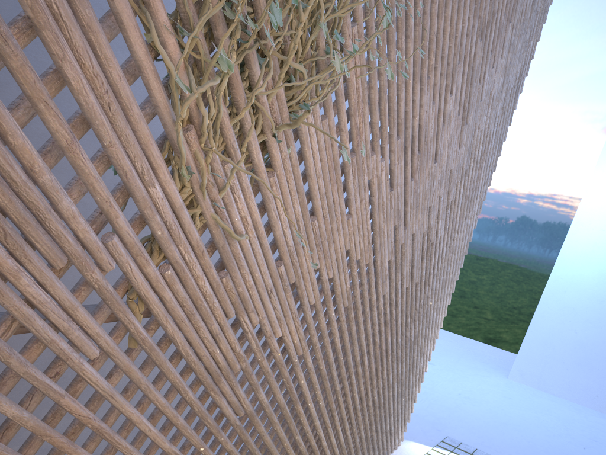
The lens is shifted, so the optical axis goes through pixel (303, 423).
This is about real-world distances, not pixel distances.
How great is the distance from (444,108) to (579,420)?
19.8 ft

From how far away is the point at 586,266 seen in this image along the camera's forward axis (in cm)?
758

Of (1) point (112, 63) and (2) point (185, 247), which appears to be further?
(2) point (185, 247)

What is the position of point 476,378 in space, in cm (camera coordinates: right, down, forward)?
(291, -76, 818)

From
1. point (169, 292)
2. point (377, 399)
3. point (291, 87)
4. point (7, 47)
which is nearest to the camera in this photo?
point (7, 47)

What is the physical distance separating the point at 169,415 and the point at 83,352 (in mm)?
379

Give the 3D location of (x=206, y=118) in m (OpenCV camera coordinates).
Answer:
(-0.22, -0.68, 1.09)

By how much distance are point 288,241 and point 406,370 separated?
2546 mm

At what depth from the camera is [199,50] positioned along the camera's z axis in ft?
3.32

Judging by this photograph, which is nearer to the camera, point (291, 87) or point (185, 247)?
point (185, 247)

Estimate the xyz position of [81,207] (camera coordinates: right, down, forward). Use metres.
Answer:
(-1.10, -1.07, 2.41)

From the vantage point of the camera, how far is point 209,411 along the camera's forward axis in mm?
1713

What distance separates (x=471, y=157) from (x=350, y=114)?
1986 mm

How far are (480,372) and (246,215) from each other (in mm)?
7962

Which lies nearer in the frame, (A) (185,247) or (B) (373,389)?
(A) (185,247)

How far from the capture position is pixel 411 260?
2.92 m

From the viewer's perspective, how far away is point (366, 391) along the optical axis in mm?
3220

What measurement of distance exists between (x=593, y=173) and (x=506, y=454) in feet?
16.1

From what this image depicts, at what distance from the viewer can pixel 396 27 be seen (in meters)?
1.78

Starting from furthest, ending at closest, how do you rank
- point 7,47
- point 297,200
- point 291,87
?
point 297,200 > point 291,87 > point 7,47

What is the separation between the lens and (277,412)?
2.21m

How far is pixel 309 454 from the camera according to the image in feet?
9.40

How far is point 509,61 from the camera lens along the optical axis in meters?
3.17
